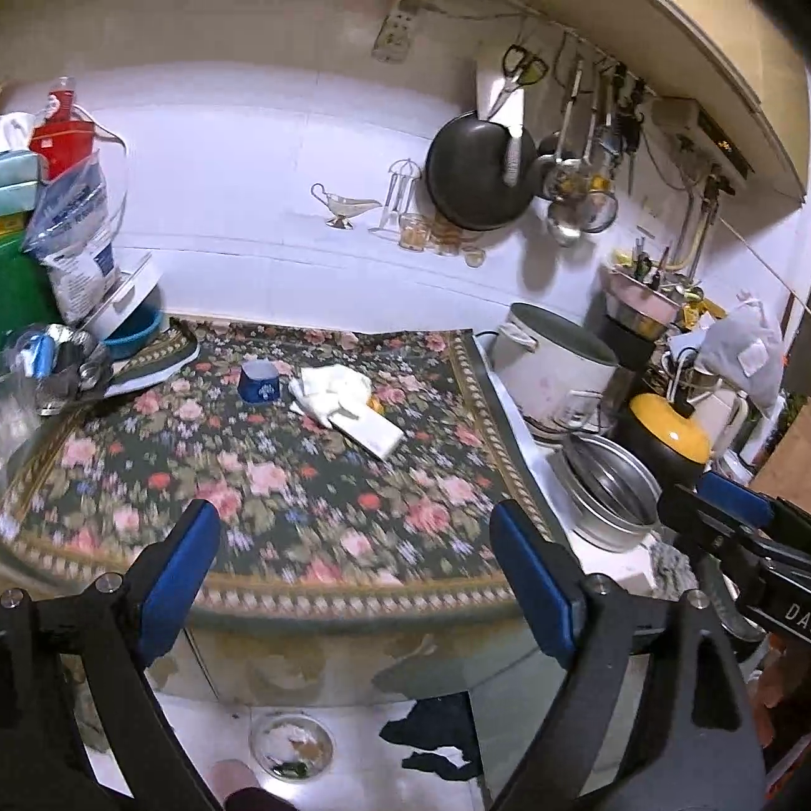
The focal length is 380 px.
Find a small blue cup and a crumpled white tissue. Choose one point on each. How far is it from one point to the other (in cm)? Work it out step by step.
Small blue cup: pixel (258, 381), depth ≈ 56.3 cm
Crumpled white tissue: pixel (332, 387), depth ≈ 56.0 cm
Difference in the image plane ≈ 11.3 cm
Depth difference = 56.3 - 56.0 = 0.3 cm
Distance = √(difference in the image plane² + depth difference²) = √(11.3² + 0.3²) = 11.3 cm
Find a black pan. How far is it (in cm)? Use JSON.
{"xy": [478, 169], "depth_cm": 53.6}
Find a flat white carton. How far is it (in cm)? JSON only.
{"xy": [370, 430], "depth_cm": 53.6}
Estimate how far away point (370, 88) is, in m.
0.50
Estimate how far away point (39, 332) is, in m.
0.43
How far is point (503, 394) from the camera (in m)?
0.66
